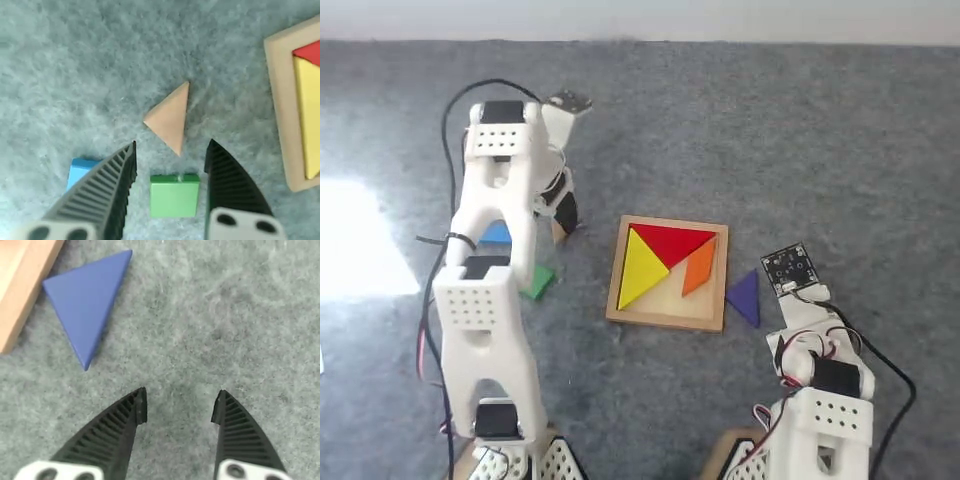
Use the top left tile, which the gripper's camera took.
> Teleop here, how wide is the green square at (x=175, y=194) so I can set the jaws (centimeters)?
Approx. 3.4cm
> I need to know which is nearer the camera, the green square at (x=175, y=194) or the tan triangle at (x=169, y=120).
The tan triangle
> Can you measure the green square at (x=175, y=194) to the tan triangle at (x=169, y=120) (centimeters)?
Approx. 6.1cm
